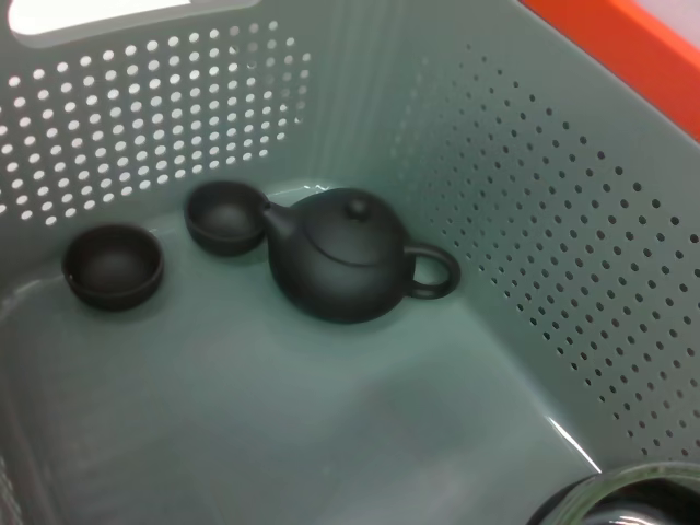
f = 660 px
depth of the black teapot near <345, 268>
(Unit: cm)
34.8 cm.

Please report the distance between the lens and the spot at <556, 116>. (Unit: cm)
29.5 cm.

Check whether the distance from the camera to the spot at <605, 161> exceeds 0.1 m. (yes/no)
Yes.

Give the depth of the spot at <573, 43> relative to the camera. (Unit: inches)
10.8 in.

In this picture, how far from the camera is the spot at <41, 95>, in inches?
11.4 in.

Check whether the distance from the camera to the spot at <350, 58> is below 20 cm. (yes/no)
No.

